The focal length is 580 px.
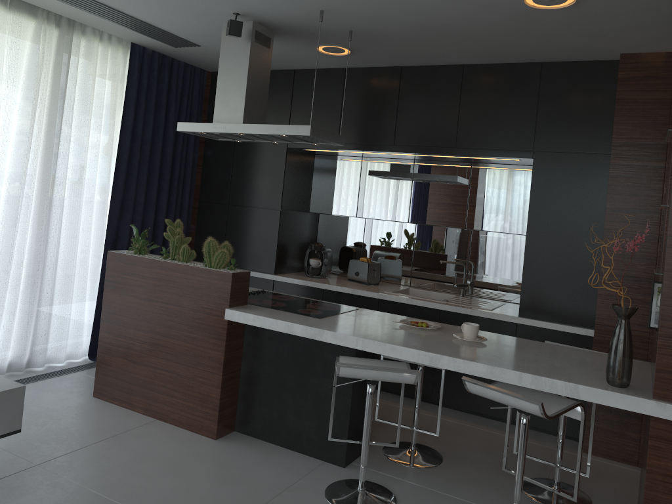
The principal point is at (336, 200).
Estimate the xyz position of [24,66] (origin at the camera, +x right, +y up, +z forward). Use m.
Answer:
(-2.15, 0.92, 4.01)

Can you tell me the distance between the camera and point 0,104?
384 cm

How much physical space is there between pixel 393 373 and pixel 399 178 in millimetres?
2635

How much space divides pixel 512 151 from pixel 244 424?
2.55m

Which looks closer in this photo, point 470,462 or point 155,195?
point 470,462

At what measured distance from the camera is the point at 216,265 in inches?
135

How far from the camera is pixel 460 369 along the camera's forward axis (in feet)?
8.71

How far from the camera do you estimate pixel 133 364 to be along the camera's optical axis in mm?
3652

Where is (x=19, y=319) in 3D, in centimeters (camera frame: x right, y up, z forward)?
(-225, -85, 412)

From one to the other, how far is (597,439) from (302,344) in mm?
1986

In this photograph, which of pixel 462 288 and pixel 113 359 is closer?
pixel 113 359

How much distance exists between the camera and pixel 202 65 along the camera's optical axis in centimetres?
527

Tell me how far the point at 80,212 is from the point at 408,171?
265 cm

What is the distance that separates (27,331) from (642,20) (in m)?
4.40

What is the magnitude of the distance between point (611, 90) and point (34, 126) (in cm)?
397

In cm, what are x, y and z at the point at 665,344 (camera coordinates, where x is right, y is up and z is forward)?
(131, -58, 231)

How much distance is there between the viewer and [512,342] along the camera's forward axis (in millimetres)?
3153

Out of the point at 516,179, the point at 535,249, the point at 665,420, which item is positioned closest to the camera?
the point at 665,420

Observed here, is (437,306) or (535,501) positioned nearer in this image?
(535,501)

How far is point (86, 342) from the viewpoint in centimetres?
463

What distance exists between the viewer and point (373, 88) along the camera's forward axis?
4.66 metres

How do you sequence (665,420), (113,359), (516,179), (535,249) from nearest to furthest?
(665,420) < (113,359) < (535,249) < (516,179)

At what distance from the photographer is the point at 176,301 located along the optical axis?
138 inches
